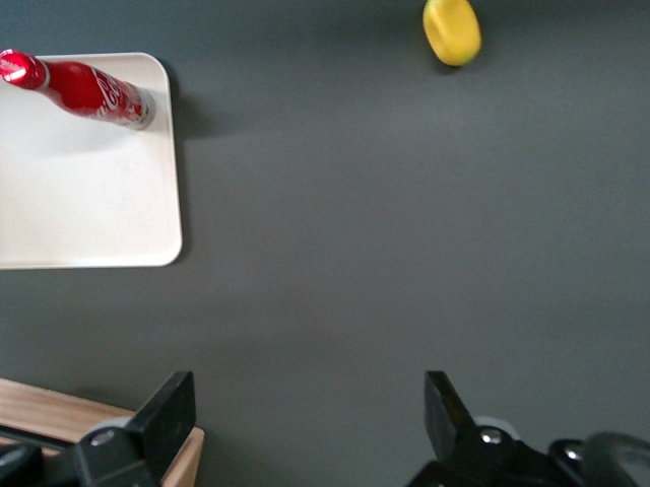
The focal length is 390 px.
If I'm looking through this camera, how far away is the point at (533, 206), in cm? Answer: 50.0 cm
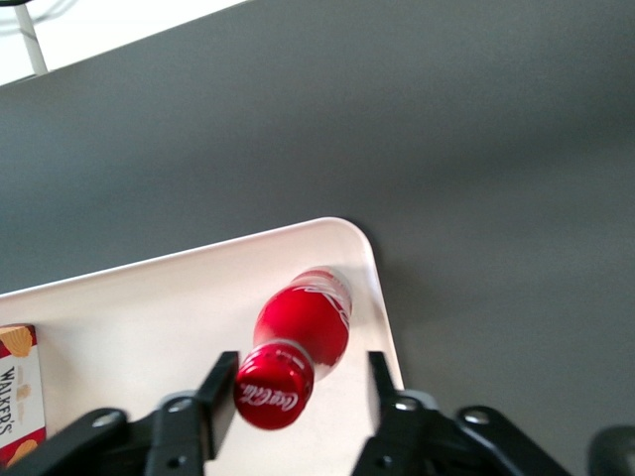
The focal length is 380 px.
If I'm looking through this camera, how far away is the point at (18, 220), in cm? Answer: 32.8 cm
